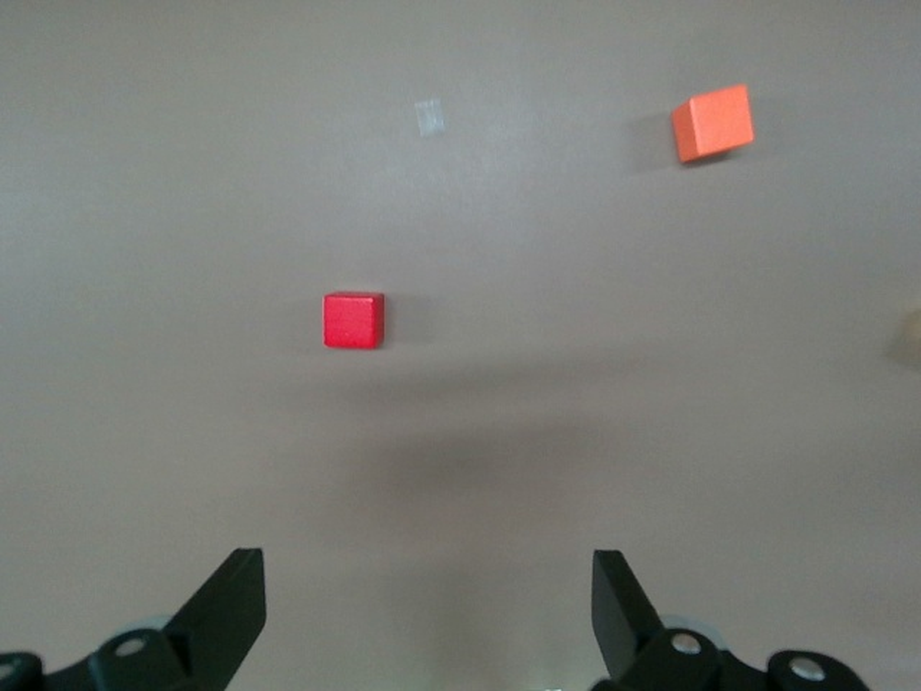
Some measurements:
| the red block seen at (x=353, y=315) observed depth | 51.6 cm |
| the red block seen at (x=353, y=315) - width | 5.4 cm |
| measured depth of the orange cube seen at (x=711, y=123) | 48.4 cm |
